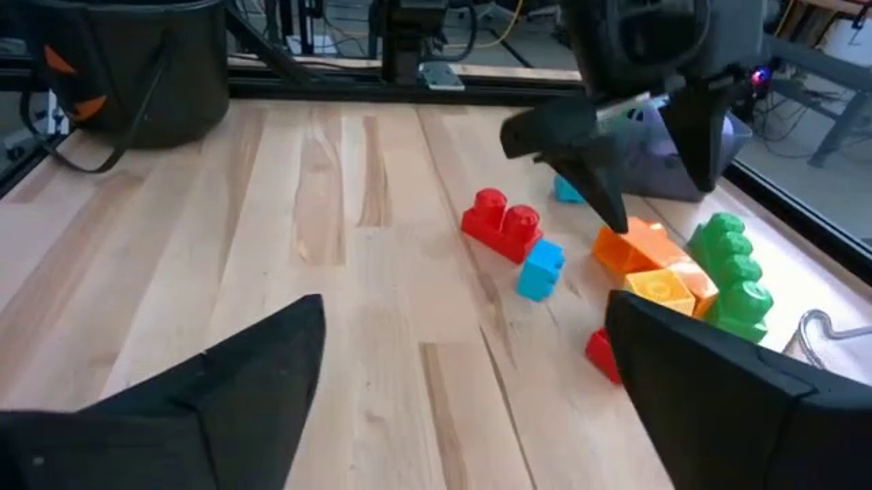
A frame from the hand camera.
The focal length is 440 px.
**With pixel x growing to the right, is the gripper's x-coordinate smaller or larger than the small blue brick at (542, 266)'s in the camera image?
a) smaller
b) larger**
a)

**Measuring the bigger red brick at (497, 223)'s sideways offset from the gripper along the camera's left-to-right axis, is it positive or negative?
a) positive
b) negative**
a)

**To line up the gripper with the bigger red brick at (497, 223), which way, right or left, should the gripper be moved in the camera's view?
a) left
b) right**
b)

